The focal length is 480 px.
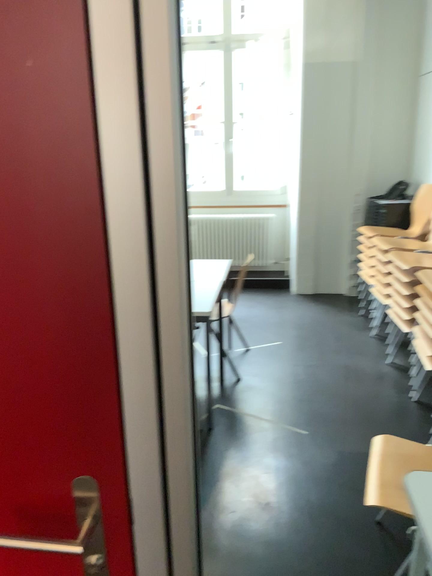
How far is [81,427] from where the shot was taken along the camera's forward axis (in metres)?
0.69

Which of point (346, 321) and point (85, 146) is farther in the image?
point (346, 321)

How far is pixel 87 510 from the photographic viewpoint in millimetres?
701

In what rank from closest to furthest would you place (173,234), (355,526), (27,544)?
(173,234), (27,544), (355,526)

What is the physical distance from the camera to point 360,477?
92.5 inches

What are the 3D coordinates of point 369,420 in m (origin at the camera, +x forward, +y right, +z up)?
(2.62, 0.84, -0.76)

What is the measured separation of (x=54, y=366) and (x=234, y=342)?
1.02m

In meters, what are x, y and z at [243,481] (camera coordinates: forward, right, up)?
(2.35, 0.14, -0.98)

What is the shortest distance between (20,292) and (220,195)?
1.06 metres

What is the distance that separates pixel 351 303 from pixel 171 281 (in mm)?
1808

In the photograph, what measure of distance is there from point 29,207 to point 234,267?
1045 millimetres

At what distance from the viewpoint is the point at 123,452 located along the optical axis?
70cm

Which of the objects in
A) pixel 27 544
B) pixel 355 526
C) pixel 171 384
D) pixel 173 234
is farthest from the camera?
pixel 355 526

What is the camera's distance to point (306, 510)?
2.16 meters

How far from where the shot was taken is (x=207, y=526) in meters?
2.10

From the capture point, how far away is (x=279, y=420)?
2.74 meters

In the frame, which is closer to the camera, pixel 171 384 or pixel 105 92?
pixel 105 92

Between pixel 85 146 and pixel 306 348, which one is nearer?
pixel 85 146

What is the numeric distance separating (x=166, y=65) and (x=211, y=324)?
106cm

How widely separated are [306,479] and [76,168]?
2179 millimetres

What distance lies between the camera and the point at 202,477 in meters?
2.34

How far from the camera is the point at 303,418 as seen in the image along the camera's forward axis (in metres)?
2.76

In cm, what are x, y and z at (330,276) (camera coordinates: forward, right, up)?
(228, 55, 2)
